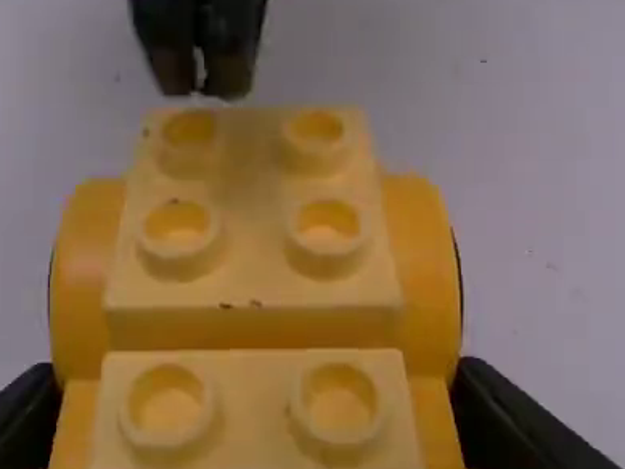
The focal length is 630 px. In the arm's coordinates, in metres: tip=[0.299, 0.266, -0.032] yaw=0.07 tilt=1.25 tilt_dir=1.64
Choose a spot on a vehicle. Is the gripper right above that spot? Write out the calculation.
Vehicle: at (256, 296)
Spot straight below the gripper: (262, 397)
Offset right in the image ≈ 0.000 m
Offset up in the image ≈ -0.002 m
Image right, in the arm's axes = (cos(yaw), sin(yaw)) = (cos(0.07), sin(0.07)) = (0.998, 0.070)
Image up, in the arm's axes = (-sin(yaw), cos(yaw)) = (-0.070, 0.998)
Move = offset right · image right + offset up · image up = 0.000 · (0.998, 0.070) + (-0.002) · (-0.070, 0.998) = (0.000, -0.002) m
Goal = tip + move = (0.299, 0.266) + (0.000, -0.002) = (0.299, 0.264) m
Distance to move = √(0.000² + (-0.002)²) = 0.002 m
Lined up (within 0.02 m)? 0.002 < 0.02, so yes
